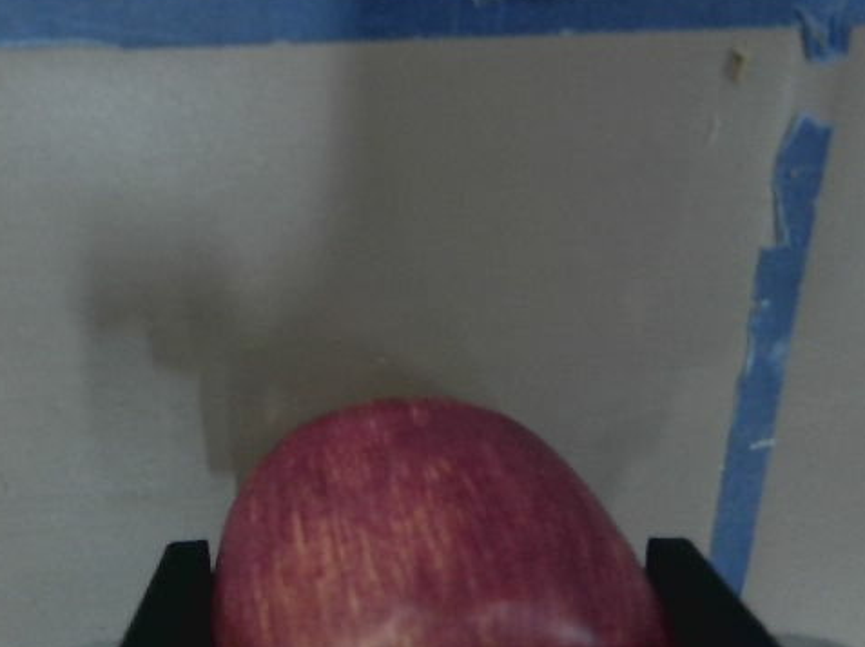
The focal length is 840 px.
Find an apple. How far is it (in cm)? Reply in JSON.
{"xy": [414, 553], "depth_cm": 13.0}
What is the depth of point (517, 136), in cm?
14.7
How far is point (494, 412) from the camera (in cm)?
15.7
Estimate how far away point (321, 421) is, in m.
0.158
